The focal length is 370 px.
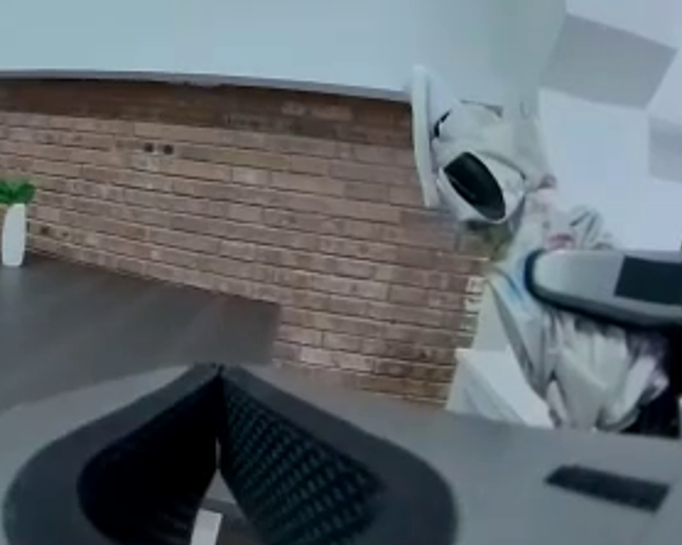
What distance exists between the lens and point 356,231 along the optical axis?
3.866ft

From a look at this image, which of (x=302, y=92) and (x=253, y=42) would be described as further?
(x=302, y=92)

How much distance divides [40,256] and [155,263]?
17.42 inches

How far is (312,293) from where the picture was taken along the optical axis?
119.9 cm

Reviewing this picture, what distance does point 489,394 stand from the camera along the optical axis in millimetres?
862

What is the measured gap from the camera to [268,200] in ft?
3.699

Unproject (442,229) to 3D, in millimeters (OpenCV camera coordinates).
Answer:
(320, -127, 1209)

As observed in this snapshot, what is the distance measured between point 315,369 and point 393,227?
516mm

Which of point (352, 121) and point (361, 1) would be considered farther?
point (352, 121)

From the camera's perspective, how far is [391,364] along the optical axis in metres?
1.273

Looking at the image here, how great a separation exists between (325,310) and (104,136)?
95.3 centimetres

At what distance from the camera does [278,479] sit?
0.093 m

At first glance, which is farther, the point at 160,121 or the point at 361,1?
the point at 160,121

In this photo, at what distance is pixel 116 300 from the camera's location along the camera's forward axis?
867mm

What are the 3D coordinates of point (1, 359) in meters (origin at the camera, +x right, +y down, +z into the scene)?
(-0.543, 0.185, 0.462)

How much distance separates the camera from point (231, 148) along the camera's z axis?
1.083 metres

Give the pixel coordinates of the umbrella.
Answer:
[504,197]

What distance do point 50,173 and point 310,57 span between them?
1.010 meters
